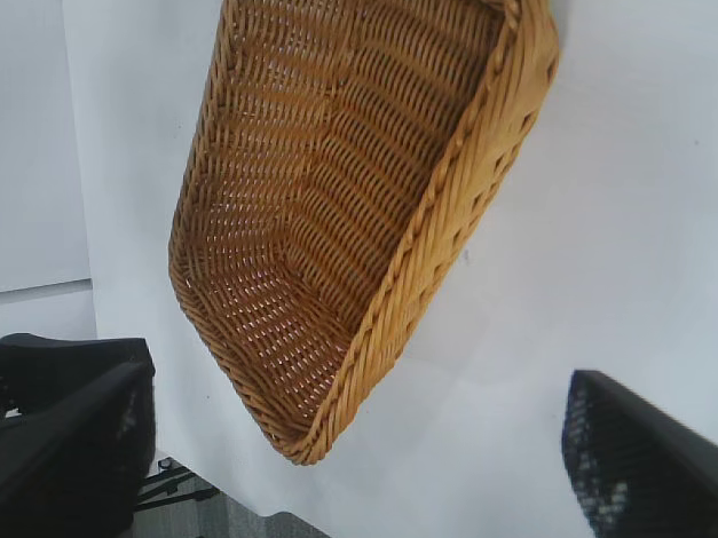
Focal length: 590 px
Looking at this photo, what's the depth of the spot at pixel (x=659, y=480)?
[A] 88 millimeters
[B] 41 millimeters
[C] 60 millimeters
A

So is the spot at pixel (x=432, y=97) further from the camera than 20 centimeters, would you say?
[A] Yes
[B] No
A

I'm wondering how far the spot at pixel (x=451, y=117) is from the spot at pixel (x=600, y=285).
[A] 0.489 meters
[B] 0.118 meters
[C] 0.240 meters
B

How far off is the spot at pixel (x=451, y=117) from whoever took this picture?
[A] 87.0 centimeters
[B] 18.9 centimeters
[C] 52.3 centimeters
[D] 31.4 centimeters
D

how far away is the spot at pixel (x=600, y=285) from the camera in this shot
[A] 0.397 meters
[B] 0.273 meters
B

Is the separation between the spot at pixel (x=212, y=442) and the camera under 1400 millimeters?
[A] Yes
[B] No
A

